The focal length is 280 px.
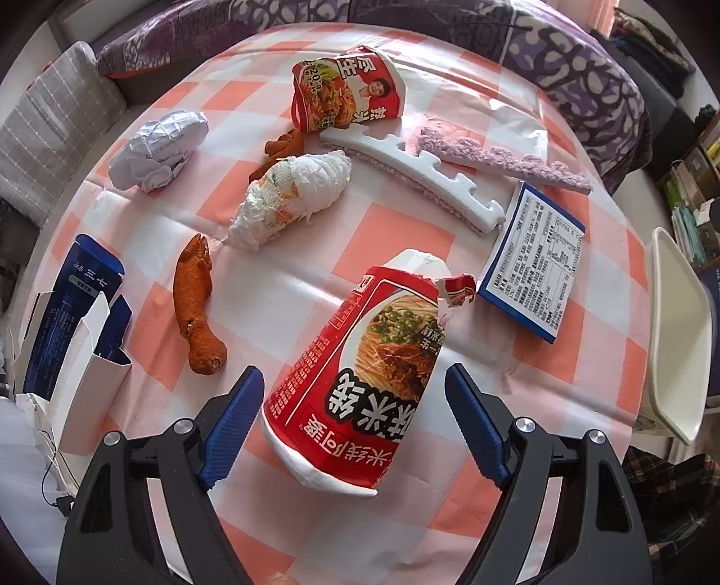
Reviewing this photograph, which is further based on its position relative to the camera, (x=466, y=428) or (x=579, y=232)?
(x=579, y=232)

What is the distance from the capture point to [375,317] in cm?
10.1

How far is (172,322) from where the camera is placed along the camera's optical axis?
0.487 ft

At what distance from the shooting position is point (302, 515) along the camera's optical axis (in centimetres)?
11.5

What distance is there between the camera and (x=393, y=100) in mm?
175

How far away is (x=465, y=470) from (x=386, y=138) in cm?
21.3

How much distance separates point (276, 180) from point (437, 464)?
0.178 m

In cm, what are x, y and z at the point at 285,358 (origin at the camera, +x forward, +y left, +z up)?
(14.2, 3.7, -3.2)

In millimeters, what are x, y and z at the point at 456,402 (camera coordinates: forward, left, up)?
(103, -42, -43)

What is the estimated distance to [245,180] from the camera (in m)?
0.177

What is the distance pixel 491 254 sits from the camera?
151 millimetres

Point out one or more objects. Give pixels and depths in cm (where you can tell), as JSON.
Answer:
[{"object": "blue-and-white box", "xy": [531, 266], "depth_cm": 13.4}, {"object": "open blue carton", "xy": [77, 324]}, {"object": "checked tablecloth", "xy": [288, 288], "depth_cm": 15.3}, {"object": "purple fuzzy strip", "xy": [504, 160], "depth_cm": 16.1}, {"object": "bin", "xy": [675, 333]}, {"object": "white foam strip", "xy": [419, 178], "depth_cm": 16.0}]

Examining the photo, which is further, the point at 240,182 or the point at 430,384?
the point at 240,182

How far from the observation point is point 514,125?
7.33 inches

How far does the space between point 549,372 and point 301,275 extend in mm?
160

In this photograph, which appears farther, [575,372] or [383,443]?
[575,372]

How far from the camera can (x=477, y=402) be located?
3.42 inches

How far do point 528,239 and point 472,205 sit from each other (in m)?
0.040
